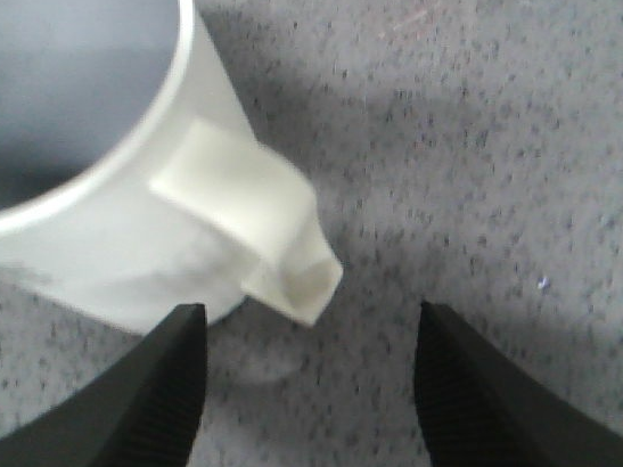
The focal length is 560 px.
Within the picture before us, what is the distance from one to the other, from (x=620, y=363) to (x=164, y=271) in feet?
0.428

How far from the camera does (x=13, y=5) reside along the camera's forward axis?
0.450ft

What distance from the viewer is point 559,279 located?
0.578ft

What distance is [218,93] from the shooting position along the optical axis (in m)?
0.118

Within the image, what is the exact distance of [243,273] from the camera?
0.168m

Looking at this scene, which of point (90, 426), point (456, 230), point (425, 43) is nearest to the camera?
point (90, 426)

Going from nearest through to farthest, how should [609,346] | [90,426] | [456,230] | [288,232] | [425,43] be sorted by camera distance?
[90,426] → [288,232] → [609,346] → [456,230] → [425,43]

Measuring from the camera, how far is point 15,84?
0.491ft

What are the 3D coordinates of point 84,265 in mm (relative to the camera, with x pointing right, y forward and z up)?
(-48, 121, -7)

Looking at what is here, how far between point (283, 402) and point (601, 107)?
14.7 cm

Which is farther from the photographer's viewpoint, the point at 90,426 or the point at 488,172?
the point at 488,172

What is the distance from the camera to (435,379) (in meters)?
0.094

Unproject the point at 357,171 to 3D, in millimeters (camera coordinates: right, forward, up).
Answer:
(16, 202, 22)

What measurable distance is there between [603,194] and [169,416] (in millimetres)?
158

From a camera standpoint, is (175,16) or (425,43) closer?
(175,16)

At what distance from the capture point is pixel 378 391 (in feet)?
0.566

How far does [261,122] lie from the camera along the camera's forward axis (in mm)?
217

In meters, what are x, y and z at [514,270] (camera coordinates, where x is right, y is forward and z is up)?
(0.064, 0.180, -0.012)

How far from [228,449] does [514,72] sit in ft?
0.535

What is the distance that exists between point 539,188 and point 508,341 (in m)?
0.053

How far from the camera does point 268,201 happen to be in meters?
0.110

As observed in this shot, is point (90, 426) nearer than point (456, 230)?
Yes

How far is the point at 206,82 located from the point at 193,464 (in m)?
0.070
